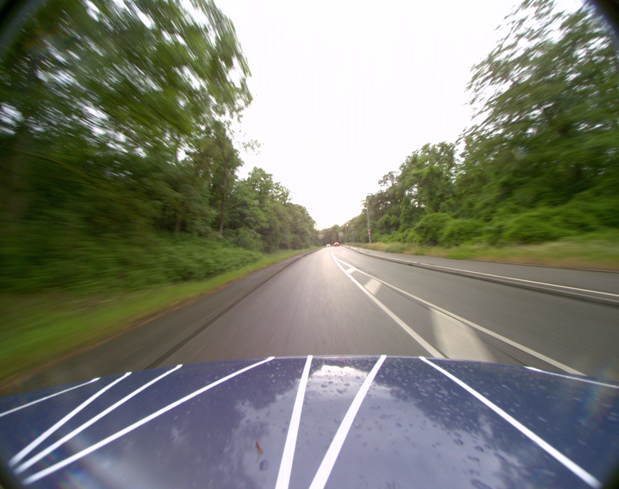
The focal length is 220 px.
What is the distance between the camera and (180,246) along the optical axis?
12.6 metres

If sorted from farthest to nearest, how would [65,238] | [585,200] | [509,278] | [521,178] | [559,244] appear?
[521,178], [585,200], [559,244], [509,278], [65,238]

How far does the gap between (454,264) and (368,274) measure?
5.16 metres

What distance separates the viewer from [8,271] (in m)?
5.53

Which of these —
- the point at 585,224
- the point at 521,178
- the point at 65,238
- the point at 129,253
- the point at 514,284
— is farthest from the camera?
the point at 521,178

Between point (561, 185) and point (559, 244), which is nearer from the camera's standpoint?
point (559, 244)

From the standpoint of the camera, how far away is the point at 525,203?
1367 cm

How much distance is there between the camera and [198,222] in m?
15.3

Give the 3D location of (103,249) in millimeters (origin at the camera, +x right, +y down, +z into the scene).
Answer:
(-8307, 112, 8700)

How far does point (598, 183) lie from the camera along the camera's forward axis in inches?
488

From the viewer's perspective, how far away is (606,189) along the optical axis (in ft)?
40.0

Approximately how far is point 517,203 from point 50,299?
24.3m

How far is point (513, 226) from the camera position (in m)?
12.6

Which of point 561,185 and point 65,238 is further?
point 561,185

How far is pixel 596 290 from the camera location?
224 inches

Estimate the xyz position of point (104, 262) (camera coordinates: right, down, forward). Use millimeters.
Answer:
(-7137, 518, 7511)

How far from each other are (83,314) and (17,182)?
4.33 metres

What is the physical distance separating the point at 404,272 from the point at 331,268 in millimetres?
4808

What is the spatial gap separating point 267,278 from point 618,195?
19.5m

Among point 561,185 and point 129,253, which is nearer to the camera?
point 129,253

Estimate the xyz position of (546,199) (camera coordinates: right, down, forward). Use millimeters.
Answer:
(16039, -3228, 14772)

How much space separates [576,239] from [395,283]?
9.54 m

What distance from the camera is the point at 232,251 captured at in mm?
16503
